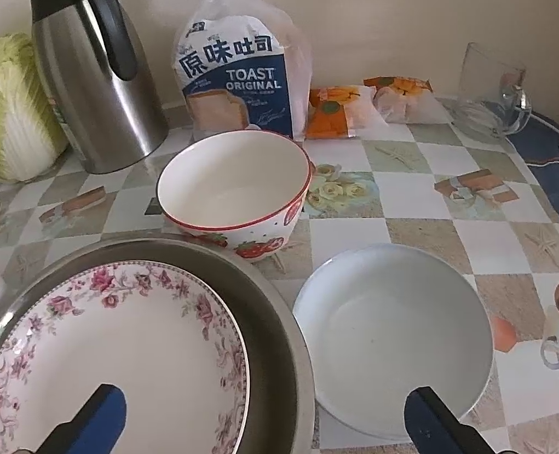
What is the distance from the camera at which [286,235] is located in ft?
0.812

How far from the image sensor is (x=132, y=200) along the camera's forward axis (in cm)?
33.0

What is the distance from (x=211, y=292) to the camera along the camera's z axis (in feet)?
0.613

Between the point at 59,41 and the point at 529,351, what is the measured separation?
0.520 metres

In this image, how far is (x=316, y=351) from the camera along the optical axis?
0.588 feet

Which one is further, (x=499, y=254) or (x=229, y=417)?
(x=499, y=254)

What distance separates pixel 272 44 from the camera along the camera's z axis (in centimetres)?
28.6

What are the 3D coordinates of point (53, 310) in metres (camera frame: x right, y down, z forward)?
(-0.162, 0.053, 0.196)

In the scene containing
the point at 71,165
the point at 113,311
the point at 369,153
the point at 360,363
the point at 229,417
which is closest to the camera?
the point at 229,417

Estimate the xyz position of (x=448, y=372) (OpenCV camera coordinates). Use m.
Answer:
(0.099, 0.079, 0.163)

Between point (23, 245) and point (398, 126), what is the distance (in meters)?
0.472

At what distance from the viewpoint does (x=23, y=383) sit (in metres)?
0.162

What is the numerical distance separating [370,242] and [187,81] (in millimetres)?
243

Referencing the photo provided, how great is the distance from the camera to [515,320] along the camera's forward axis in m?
0.214

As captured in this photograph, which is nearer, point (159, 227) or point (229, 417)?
point (229, 417)

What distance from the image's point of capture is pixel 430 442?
0.075 m

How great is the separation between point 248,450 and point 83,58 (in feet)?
1.253

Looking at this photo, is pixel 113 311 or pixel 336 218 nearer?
pixel 113 311

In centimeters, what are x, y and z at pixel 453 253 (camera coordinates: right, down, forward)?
(14.8, 1.7, 26.0)

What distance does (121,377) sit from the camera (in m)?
0.182

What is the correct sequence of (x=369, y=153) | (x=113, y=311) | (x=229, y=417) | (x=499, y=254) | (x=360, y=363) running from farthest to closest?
(x=369, y=153)
(x=499, y=254)
(x=113, y=311)
(x=360, y=363)
(x=229, y=417)

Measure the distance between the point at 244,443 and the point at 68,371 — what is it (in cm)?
14.0
